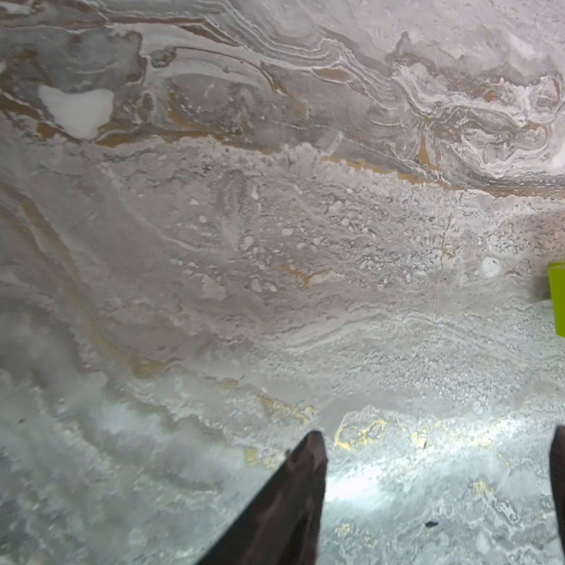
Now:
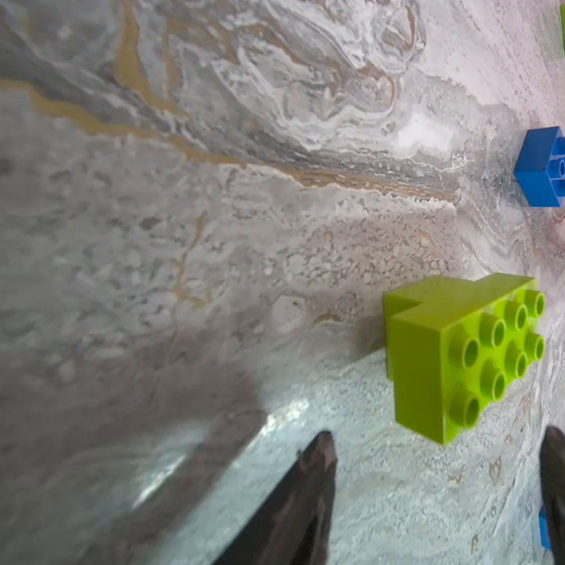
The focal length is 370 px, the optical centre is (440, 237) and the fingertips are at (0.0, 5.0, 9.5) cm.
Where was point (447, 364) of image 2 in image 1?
out of view
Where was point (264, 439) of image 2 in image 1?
[481, 333]
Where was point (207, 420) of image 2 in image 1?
[456, 313]
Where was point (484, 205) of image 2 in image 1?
out of view
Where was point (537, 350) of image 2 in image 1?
out of view
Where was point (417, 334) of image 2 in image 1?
[562, 274]
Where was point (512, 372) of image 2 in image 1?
out of view
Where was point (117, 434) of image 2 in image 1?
[424, 309]
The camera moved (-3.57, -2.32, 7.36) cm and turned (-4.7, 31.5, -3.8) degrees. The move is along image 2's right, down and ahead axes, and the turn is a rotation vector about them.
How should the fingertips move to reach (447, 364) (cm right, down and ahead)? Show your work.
Same point in image 1: out of view, so can't triangulate
Estimated depth: about 10.0 cm
Right of the camera: about 0.2 cm
Down from the camera: about 3.2 cm
Offset = (right, down, depth) - fingertips = (0.2, 3.2, 10.0) - (0.0, 5.0, 9.5) = (0.2, -1.8, 0.5) cm
Between the fingers? maybe
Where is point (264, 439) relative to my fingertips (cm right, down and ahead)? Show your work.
Same point in image 1: (481, 333)
Lens distortion: small
Without the rotation = (481, 333) rotated by (4.7, -31.5, 3.8) degrees = (261, 304)
Parallax in y = 304 - 439 = -135 px
Pixels from centre = 304 - 237 = 67 px
Depth = (focal length * move down - pixels from centre * move ahead) / parallax = (370 * (-2.32) - 67 * 7.36) / (-135) = (-858.4 - 493.12) / (-135) = -1351.52 / (-135) = 10.0 cm
Right of the camera: about -4.8 cm
Down from the camera: about 5.1 cm
Offset = (right, down, depth) - fingertips = (-4.8, 5.1, 10.0) - (0.0, 5.0, 9.5) = (-4.8, 0.1, 0.5) cm
Between the fingers? maybe
